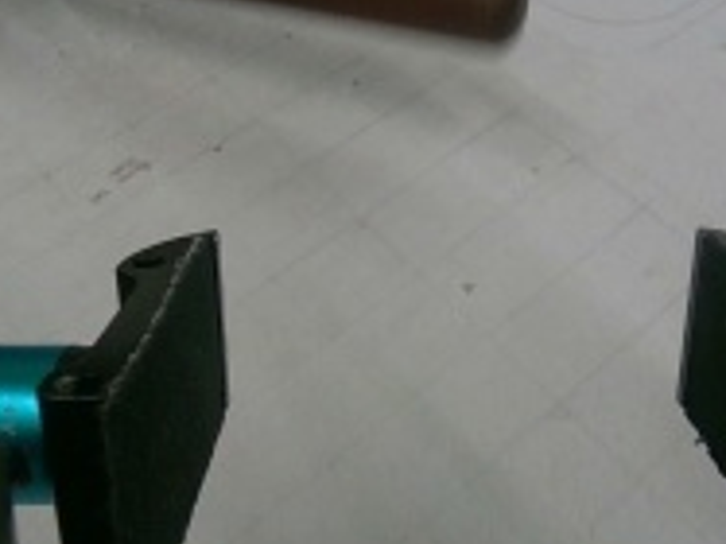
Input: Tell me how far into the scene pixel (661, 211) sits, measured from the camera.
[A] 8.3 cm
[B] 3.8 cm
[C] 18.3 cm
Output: C
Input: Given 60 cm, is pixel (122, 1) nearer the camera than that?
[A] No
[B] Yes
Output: B
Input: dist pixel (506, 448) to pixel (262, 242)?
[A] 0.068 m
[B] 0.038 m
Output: A
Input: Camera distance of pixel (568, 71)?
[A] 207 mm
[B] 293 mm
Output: A
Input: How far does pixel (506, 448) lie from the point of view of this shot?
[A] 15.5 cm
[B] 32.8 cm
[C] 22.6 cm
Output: A
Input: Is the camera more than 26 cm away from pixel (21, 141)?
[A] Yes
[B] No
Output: B
